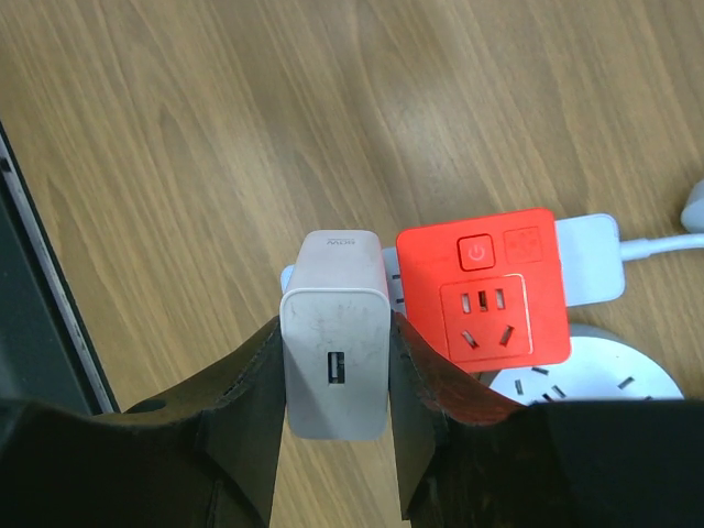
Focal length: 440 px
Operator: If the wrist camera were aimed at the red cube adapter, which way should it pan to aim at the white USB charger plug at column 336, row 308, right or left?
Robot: left
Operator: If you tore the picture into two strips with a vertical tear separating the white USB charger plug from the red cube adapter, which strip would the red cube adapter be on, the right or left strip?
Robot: right
